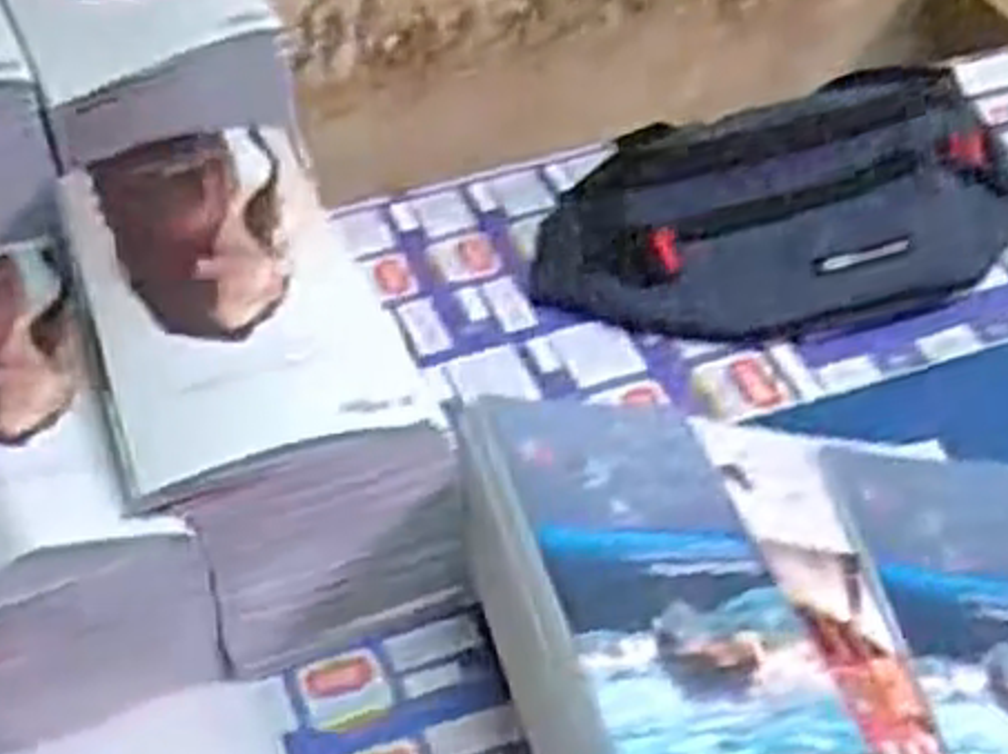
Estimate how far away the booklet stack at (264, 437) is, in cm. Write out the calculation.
Opposite edges: (172, 137), (352, 642)
Actual size ≈ 23.1 cm
Size in pixels = √((352 - 172)² + (642 - 137)²) = 536 px
Focal length ≈ 1360 px
Depth = focal length · actual size / size in pixels = 1360 · 23.1 / 536 = 58.6 cm
